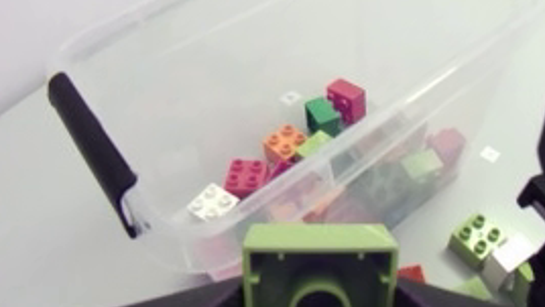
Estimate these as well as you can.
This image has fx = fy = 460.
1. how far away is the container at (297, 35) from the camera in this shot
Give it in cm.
37 centimetres.
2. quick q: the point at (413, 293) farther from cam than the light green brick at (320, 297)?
No.
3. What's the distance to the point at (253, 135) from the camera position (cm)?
40 centimetres.
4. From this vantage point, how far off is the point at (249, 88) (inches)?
15 inches.
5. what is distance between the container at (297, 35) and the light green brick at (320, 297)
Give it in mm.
300 millimetres.
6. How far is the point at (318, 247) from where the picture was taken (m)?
0.09 metres.
